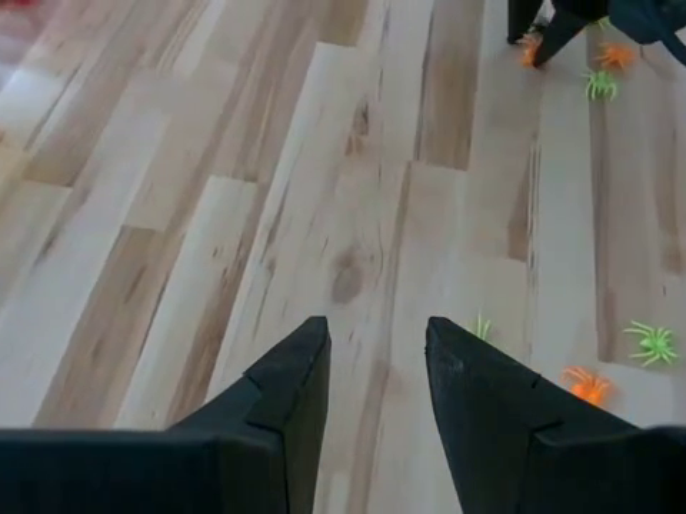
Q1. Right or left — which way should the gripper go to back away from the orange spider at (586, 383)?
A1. left

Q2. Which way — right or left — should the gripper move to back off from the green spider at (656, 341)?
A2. left

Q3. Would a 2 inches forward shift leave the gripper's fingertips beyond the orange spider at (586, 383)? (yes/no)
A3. no

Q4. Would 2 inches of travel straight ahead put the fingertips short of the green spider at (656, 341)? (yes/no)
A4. yes

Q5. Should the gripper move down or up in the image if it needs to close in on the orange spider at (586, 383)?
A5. down

